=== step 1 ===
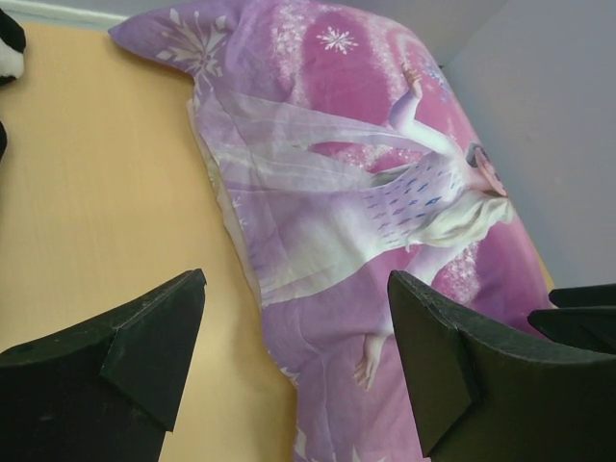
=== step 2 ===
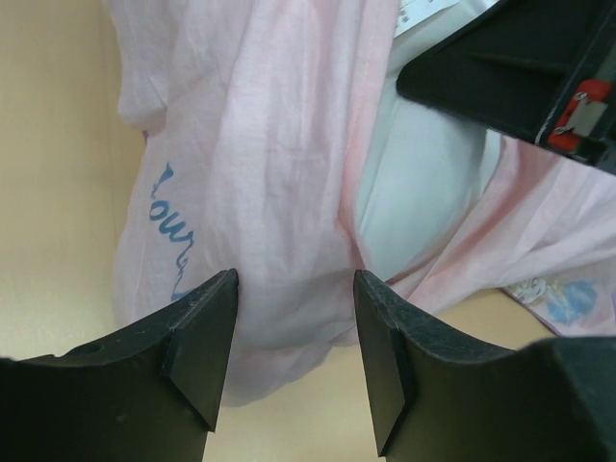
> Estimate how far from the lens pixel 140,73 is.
8.9 inches
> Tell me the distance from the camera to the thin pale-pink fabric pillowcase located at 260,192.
5.7 inches
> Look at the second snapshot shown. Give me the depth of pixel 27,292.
12.0 inches
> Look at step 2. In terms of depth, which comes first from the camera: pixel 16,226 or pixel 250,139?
pixel 250,139
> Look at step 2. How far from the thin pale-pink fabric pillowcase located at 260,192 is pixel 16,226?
11.3 inches
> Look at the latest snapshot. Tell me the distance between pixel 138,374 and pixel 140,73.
8.4 inches
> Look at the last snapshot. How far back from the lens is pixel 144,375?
2.7 inches
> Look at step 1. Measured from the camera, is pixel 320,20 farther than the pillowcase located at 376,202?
yes
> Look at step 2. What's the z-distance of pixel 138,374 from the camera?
2.6 inches
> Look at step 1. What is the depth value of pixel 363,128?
14.2 inches
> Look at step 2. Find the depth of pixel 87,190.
13.6 inches
